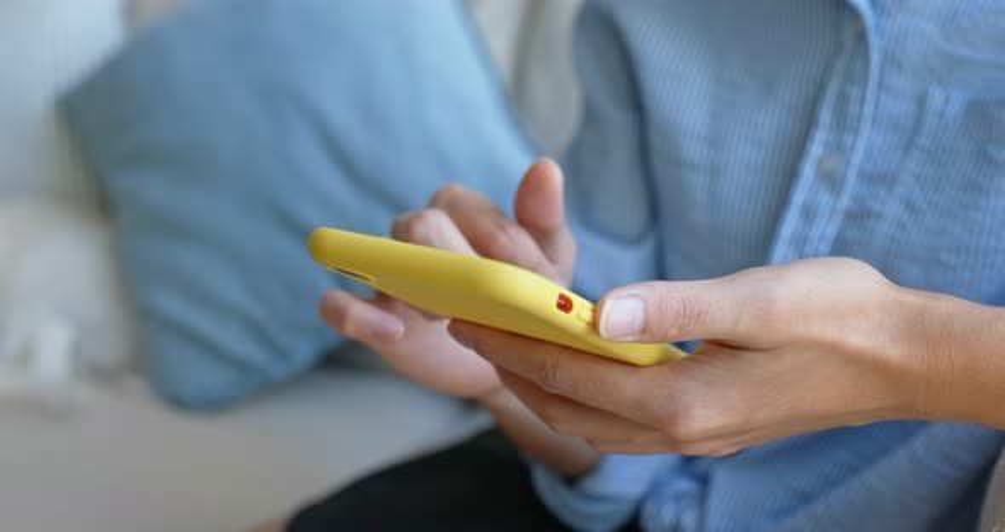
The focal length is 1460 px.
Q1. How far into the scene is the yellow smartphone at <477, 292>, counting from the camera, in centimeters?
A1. 49.8 centimeters.

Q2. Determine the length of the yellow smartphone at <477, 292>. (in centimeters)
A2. 13.7 centimeters.

